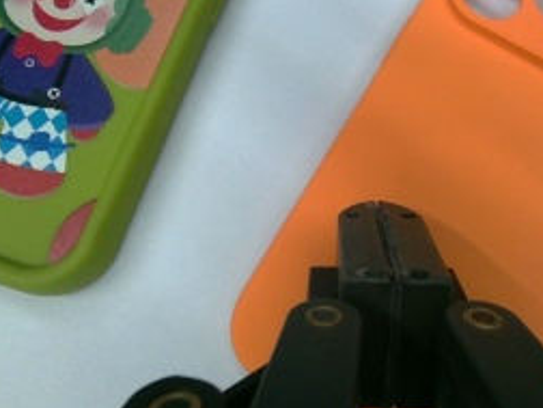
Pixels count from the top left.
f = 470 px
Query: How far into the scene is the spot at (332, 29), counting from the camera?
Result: 13.5 cm
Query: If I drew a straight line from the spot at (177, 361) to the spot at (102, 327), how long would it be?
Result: 2.1 cm
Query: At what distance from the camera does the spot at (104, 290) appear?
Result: 12.4 cm
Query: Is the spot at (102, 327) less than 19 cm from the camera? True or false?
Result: true
